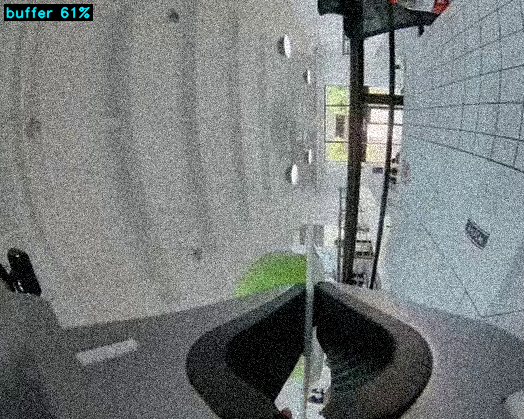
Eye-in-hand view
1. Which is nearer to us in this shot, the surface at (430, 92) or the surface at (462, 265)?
surface at (462, 265)
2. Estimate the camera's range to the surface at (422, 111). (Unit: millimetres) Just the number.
501
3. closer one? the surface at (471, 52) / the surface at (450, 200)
surface at (471, 52)
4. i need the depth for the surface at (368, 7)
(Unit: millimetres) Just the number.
499
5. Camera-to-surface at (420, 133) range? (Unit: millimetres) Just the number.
529
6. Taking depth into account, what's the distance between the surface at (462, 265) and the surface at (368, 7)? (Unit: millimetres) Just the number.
1059
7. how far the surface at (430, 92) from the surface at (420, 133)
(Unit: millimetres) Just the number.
158
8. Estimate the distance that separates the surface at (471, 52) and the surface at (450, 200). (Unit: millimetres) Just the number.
390
